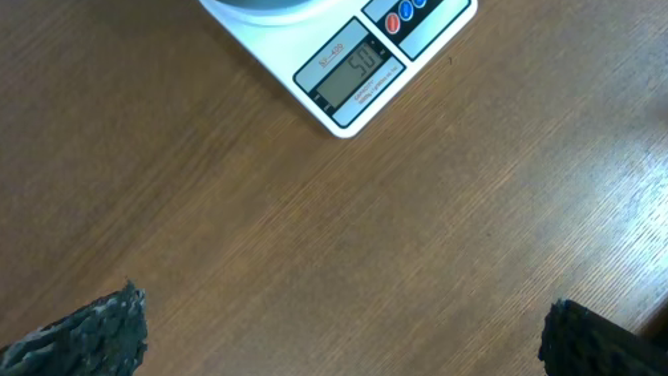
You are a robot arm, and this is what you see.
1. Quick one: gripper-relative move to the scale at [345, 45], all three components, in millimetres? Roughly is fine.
4 mm left; 11 mm up; 260 mm forward.
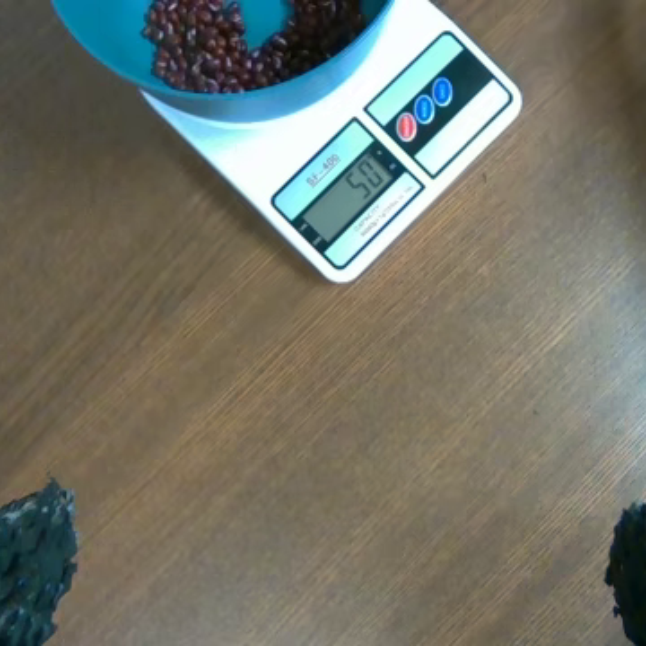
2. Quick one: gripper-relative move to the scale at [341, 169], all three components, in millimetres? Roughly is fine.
6 mm left; 7 mm up; 256 mm forward.
